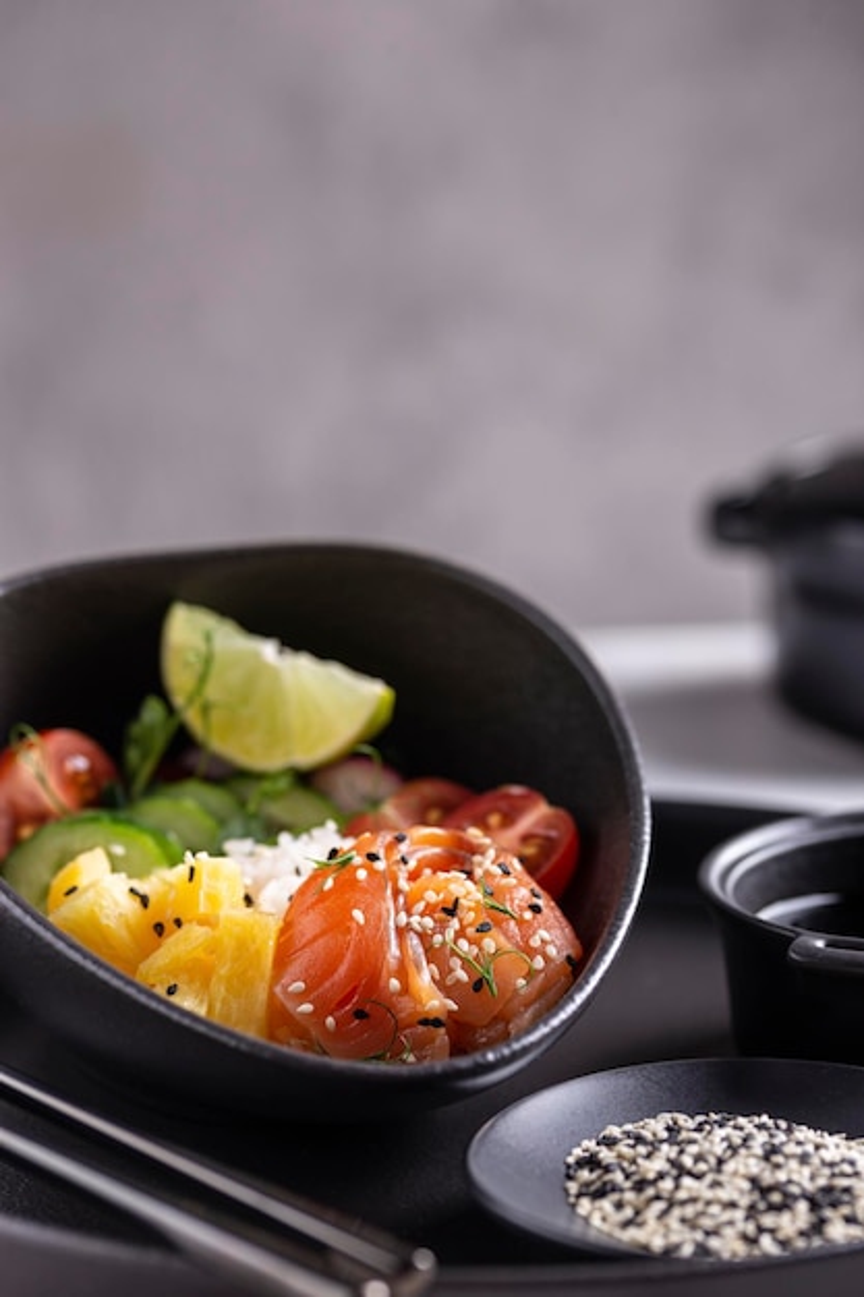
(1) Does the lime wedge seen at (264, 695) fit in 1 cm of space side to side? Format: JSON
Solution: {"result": false}
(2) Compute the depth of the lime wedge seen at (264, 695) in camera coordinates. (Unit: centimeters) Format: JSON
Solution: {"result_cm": 60.4}
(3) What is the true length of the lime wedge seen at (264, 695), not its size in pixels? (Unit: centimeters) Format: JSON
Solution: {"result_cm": 5.1}
